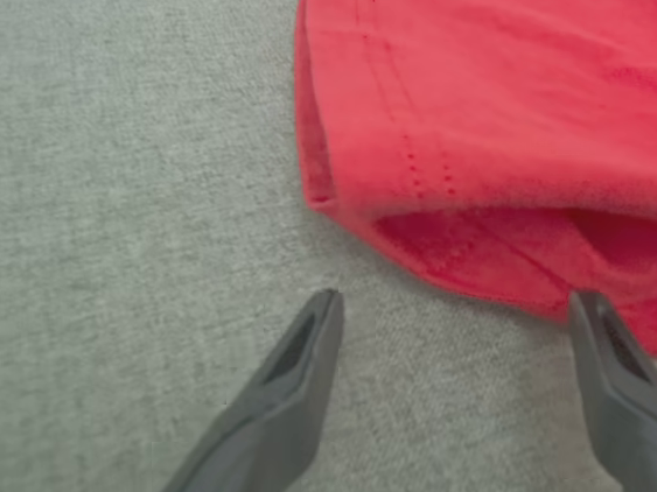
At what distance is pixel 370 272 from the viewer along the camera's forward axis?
11.1cm

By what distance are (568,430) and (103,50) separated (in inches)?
5.51

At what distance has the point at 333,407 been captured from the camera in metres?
0.095

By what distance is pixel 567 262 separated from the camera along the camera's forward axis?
10.1cm

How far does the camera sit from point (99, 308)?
106 mm

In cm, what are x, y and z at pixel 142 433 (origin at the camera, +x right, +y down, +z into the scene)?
(-2.7, 2.8, 9.2)

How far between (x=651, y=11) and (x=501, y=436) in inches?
5.28

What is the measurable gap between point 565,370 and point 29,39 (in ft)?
0.494

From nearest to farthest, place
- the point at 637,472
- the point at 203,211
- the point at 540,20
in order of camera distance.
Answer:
the point at 637,472 < the point at 203,211 < the point at 540,20

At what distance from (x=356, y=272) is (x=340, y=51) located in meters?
0.052

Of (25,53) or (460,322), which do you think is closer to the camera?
(460,322)

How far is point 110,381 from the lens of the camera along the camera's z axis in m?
0.098

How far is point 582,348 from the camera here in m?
0.085

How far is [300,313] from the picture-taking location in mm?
98

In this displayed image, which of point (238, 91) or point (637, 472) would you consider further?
point (238, 91)

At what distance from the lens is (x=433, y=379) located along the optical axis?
9.7 centimetres

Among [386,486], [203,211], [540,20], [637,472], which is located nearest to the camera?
[637,472]

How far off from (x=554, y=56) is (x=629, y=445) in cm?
10.5

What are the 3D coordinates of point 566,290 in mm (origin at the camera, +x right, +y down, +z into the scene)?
(44, 8, 100)

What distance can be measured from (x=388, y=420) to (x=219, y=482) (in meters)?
0.032

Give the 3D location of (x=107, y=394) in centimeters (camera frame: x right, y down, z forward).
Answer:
(-3.4, 2.3, 9.6)

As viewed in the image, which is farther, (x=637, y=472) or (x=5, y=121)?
(x=5, y=121)

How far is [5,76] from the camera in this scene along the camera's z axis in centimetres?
14.7
